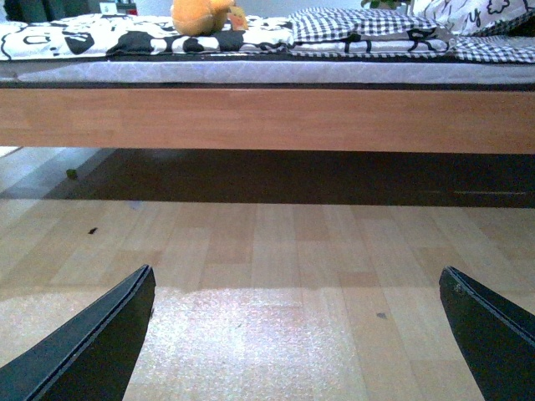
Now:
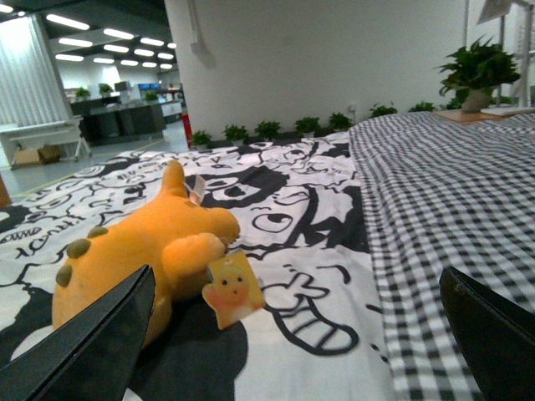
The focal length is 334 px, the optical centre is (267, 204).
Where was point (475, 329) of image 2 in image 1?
on the gripper
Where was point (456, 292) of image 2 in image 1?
on the gripper
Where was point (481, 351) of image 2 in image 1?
on the gripper
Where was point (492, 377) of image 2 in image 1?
on the gripper
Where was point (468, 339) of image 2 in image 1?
on the gripper
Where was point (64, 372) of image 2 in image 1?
on the gripper
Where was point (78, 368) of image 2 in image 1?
on the gripper
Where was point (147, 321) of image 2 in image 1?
on the gripper
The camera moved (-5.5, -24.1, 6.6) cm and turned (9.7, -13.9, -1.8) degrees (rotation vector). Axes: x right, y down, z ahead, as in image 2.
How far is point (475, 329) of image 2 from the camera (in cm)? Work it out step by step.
Same point in image 1: it moves with the camera, so can't triangulate
Depth by eye ≈ 8.5 cm
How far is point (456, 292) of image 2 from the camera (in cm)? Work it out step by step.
Same point in image 1: it moves with the camera, so can't triangulate
Depth by eye ≈ 9.2 cm
